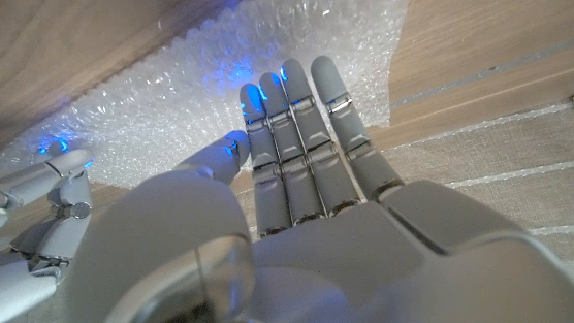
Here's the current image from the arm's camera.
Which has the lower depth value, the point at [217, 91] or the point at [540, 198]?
the point at [217, 91]
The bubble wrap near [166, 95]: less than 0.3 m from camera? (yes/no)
yes
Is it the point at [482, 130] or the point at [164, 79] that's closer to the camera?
the point at [164, 79]
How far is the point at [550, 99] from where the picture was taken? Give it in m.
approximately 0.443 m
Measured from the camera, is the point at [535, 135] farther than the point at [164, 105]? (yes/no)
yes
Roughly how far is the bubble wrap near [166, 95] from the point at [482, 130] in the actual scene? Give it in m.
approximately 0.609 m
